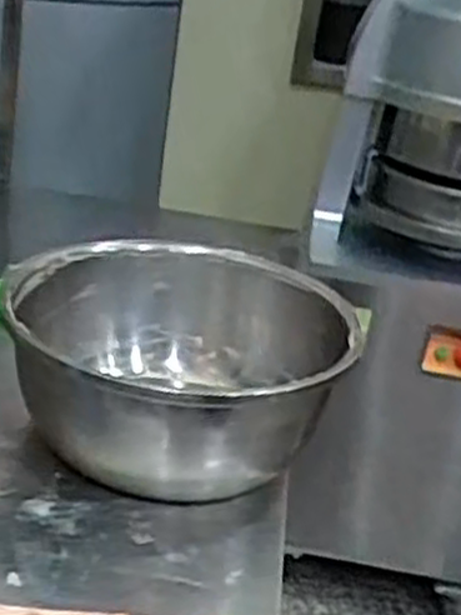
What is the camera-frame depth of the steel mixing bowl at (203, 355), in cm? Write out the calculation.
Edge pixels: (10, 339), (364, 339)
Actual size across the view ≈ 34.1 cm
Apparent size = 364 - 10 = 354 px
Focal length ≈ 950 px
Distance = focal length · actual size / apparent size = 950 · 34.1 / 354 = 91.5 cm
